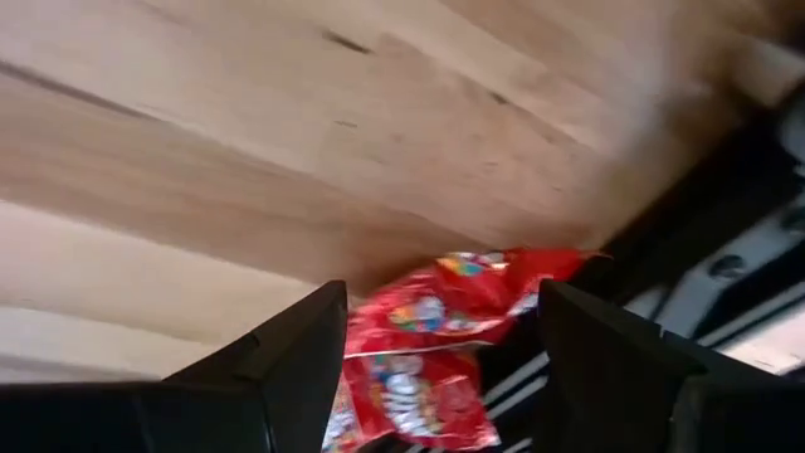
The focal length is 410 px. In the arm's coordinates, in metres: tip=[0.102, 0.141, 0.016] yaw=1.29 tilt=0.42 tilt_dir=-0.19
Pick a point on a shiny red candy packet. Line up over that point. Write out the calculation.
Shiny red candy packet: pixel (450, 306)
Going straight down, the gripper lands at: (440, 221)
Offset right in the image ~ 0.003 m
Offset up in the image ~ -0.022 m
Image right, in the arm's axes = (cos(yaw), sin(yaw)) = (cos(1.29), sin(1.29)) = (0.277, 0.961)
Image up, in the arm's axes = (-sin(yaw), cos(yaw)) = (-0.961, 0.277)
Move = offset right * image right + offset up * image up = 0.003 * (0.277, 0.961) + (-0.022) * (-0.961, 0.277) = (0.022, -0.003) m
New position = tip + move = (0.102, 0.141) + (0.022, -0.003) = (0.124, 0.138) m
Distance to move = sqrt(0.022**2 + (-0.003)**2) = 0.022 m
Lined up to begin with (within 0.02 m)? 0.022 >= 0.02, so no
